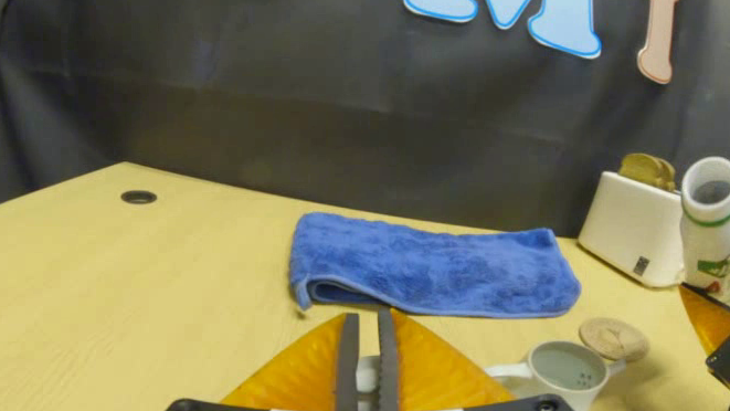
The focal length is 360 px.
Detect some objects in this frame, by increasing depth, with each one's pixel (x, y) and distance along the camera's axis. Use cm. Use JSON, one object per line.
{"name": "round wooden lid", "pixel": [614, 339], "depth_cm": 28.3}
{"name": "blue towel", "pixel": [335, 259], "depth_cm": 37.4}

